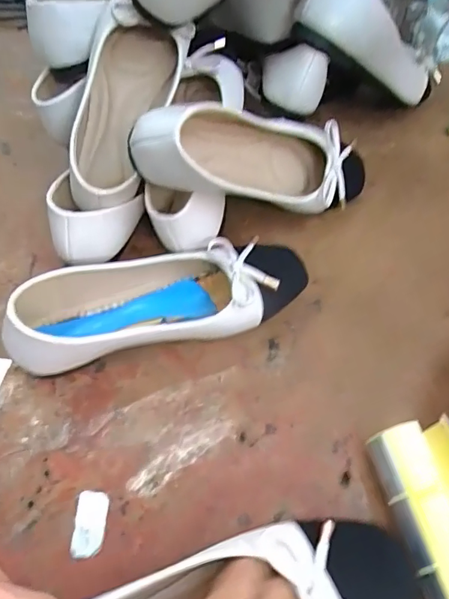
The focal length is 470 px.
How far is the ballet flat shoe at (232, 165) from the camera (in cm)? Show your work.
Edges: (129, 140), (365, 174)
Real size across the line of sight ≈ 21.7 cm
Apparent size = √((365 − 129)² + (174 − 140)²) = 238 px
Depth = focal length × real size / apparent size = 470 × 21.7 / 238 = 42.9 cm
